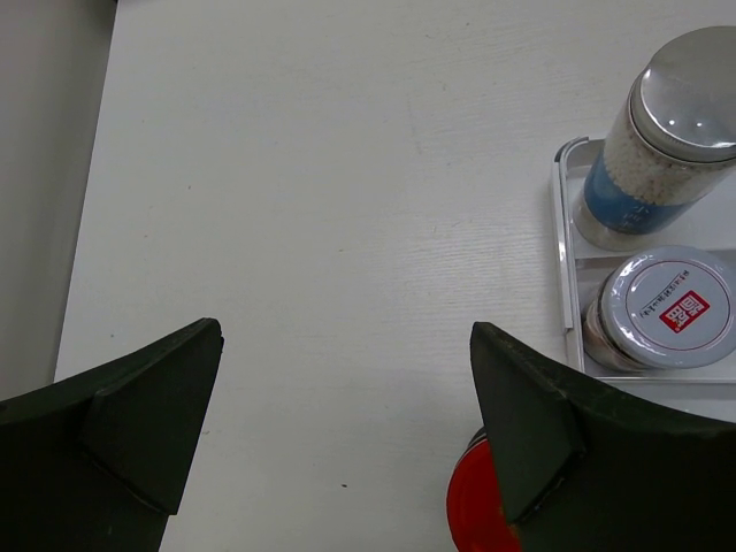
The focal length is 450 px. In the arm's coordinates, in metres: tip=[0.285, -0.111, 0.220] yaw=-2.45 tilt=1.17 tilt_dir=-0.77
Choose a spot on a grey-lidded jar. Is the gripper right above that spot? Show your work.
Grey-lidded jar: pixel (660, 313)
Spot straight below the gripper: (421, 374)
Offset right in the image ≈ 0.131 m
Offset up in the image ≈ 0.020 m
Image right, in the arm's axes = (cos(yaw), sin(yaw)) = (cos(-2.45), sin(-2.45)) = (-0.770, -0.638)
Image up, in the arm's axes = (-sin(yaw), cos(yaw)) = (0.638, -0.770)
Move = offset right × image right + offset up × image up = 0.131 × (-0.770, -0.638) + 0.020 × (0.638, -0.770) = (-0.088, -0.099) m
New position = tip + move = (0.285, -0.111) + (-0.088, -0.099) = (0.197, -0.210) m
Length of the move = √((-0.088)² + (-0.099)²) = 0.132 m
Lined up (within 0.02 m)? 0.132 ≥ 0.02, so no
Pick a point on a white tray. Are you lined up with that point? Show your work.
White tray: pixel (704, 390)
Spot straight below the gripper: (421, 374)
Offset right in the image ≈ 0.184 m
Offset up in the image ≈ -0.013 m
Image right, in the arm's axes = (cos(yaw), sin(yaw)) = (cos(-2.45), sin(-2.45)) = (-0.770, -0.638)
Image up, in the arm's axes = (-sin(yaw), cos(yaw)) = (0.638, -0.770)
Move = offset right × image right + offset up × image up = 0.184 × (-0.770, -0.638) + (-0.013) × (0.638, -0.770) = (-0.150, -0.107) m
New position = tip + move = (0.285, -0.111) + (-0.150, -0.107) = (0.135, -0.218) m
Length of the move = √((-0.150)² + (-0.107)²) = 0.184 m
Lined up (within 0.02 m)? 0.184 ≥ 0.02, so no
